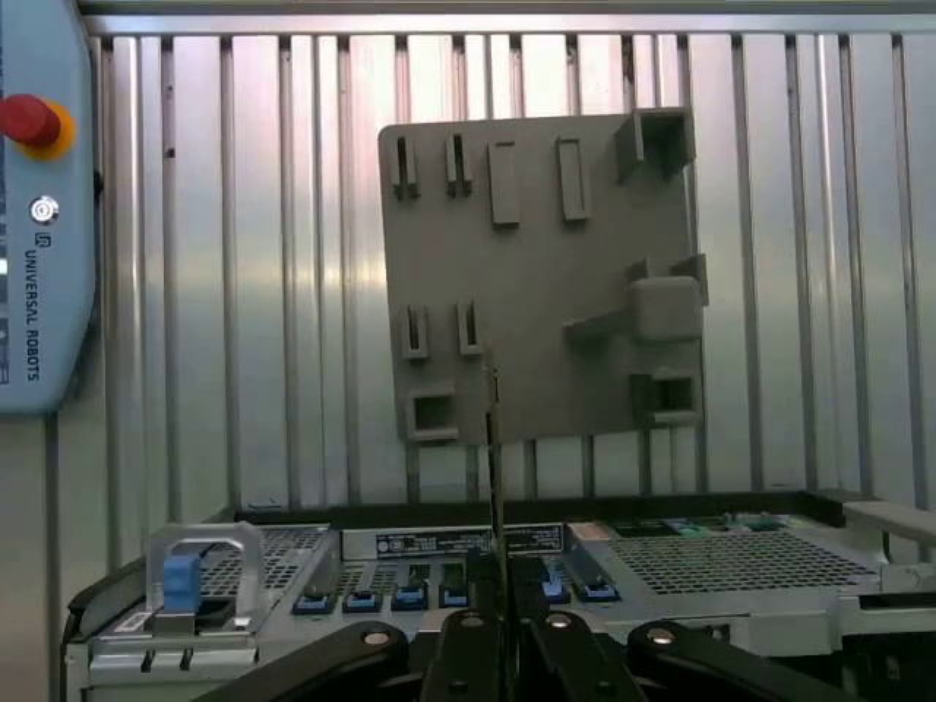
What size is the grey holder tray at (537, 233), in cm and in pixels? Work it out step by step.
Real size ≈ 21.4 cm
Edges: (536, 118), (556, 435)
Size in pixels = sqrt((556 - 536)^2 + (435 - 118)^2) = 318 px
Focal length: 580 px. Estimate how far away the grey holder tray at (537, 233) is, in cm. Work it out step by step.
Depth = focal length * real size / size in pixels = 580 * 21.4 / 318 = 39.0 cm
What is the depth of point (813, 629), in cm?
22.6
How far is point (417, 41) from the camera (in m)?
0.399
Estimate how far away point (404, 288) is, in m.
0.384
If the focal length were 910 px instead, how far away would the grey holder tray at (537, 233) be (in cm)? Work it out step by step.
Depth = focal length * real size / size in pixels = 910 * 21.4 / 318 = 61.2 cm
